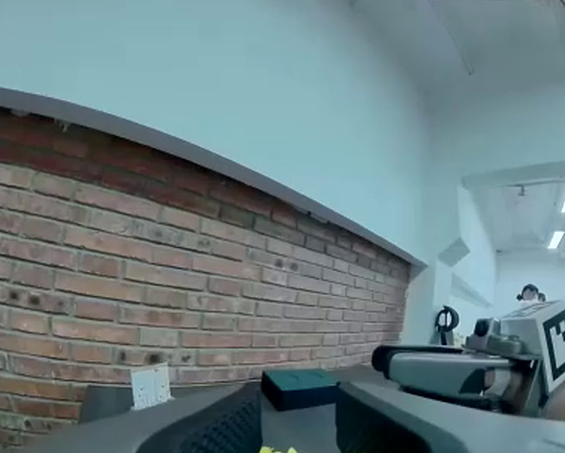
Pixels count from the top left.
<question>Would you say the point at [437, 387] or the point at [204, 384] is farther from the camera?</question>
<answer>The point at [204, 384]</answer>
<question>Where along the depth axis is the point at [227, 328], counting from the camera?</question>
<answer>26.9in</answer>
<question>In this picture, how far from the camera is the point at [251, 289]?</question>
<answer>29.6in</answer>
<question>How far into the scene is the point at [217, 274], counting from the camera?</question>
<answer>27.2in</answer>
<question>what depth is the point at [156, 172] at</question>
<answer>24.4in</answer>
